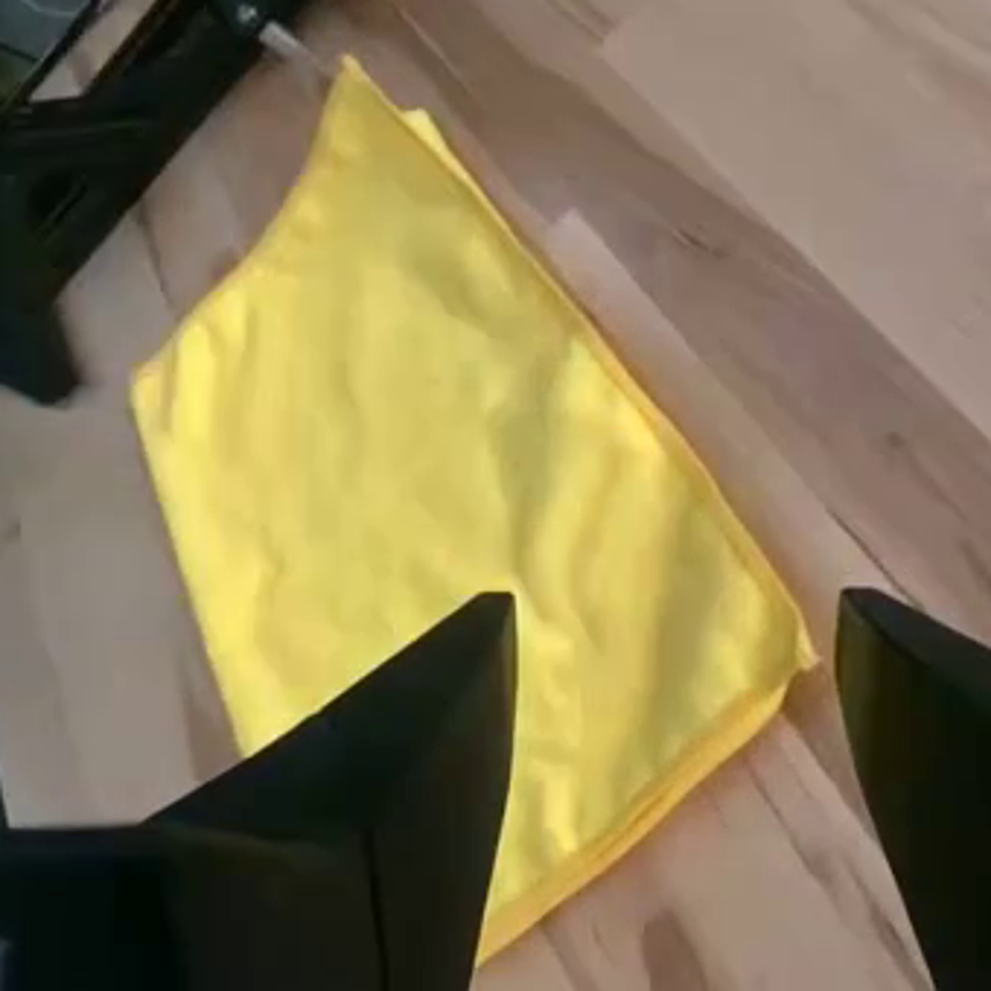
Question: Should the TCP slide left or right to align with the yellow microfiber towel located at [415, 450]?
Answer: left

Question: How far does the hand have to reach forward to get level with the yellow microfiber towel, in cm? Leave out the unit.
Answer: 23.0

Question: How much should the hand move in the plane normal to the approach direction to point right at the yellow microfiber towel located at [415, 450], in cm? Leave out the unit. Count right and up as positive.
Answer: (-7.8, -6.0)

